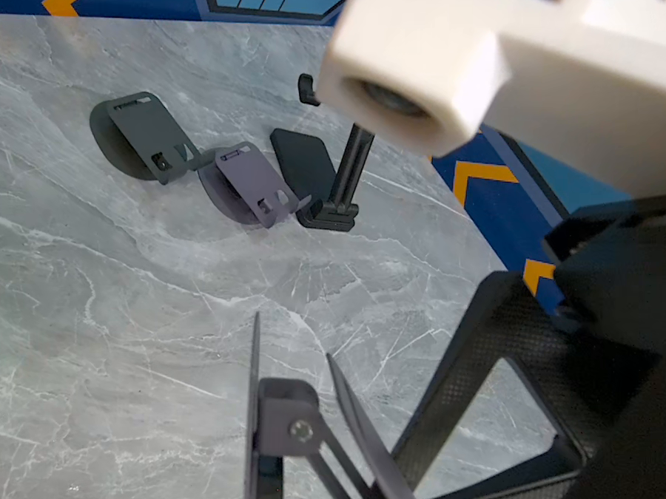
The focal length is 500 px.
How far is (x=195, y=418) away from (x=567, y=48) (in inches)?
11.46

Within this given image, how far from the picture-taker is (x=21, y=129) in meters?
0.350

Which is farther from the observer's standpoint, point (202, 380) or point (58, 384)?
point (202, 380)

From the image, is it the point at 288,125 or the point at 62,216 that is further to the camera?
the point at 288,125

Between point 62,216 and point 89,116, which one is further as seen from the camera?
point 89,116

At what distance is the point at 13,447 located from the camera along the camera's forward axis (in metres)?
0.236

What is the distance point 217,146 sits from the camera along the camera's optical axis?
0.476 m

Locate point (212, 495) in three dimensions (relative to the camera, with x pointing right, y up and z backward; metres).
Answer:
(-0.076, -0.146, -0.292)

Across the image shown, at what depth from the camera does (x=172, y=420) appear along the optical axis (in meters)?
0.302

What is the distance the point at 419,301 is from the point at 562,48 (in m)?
0.460

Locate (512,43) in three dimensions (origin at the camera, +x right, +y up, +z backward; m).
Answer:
(0.027, 0.030, -0.090)

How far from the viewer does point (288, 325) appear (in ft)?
1.342

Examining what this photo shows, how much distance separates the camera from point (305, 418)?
95mm

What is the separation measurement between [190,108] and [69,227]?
0.631 ft

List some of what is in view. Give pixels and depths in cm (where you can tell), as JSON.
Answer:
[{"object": "hinge", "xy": [286, 409]}, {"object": "base plate", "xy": [250, 180], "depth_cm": 44.9}, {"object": "back plate", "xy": [384, 489]}]

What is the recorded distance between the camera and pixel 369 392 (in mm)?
425

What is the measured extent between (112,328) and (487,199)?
0.579 meters

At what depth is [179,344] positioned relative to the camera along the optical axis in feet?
1.103
